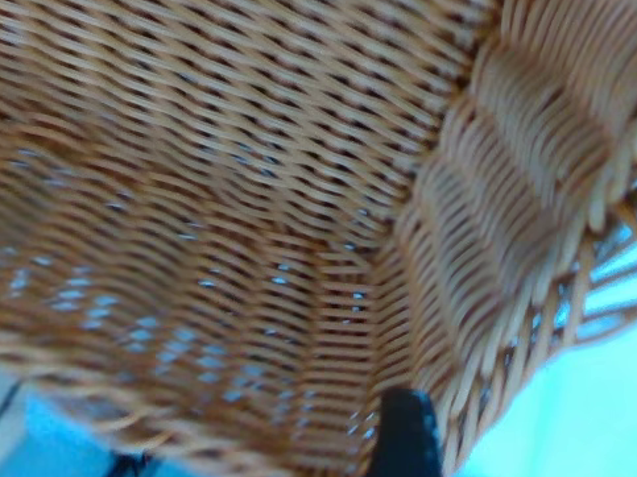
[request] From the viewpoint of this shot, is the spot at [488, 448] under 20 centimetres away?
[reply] No
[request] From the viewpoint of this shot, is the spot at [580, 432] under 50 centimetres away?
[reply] Yes
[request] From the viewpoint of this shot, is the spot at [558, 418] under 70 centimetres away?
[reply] Yes
